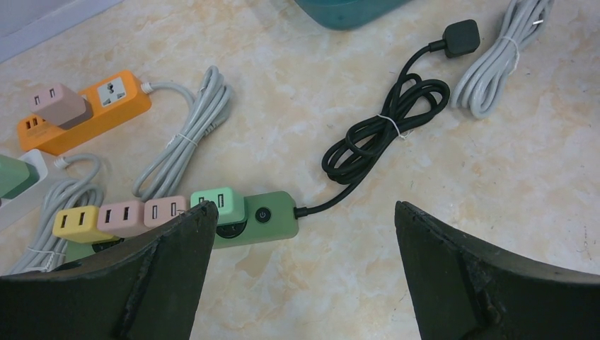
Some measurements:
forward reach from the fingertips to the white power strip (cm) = 11.6
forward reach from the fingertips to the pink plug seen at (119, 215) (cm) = 6.5
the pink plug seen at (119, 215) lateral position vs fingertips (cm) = 16.9 left
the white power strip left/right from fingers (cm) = 34.6 left
